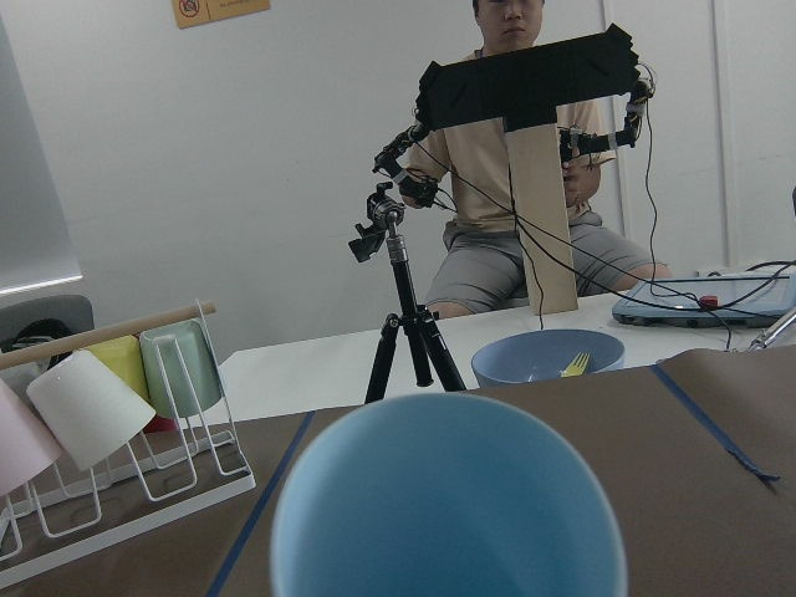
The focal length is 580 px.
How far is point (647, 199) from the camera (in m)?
2.471
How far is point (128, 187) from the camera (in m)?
2.545
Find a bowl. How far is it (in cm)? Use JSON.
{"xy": [526, 357], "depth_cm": 84.0}
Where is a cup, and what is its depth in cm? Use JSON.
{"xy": [90, 409], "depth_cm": 47.1}
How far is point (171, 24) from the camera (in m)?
2.373
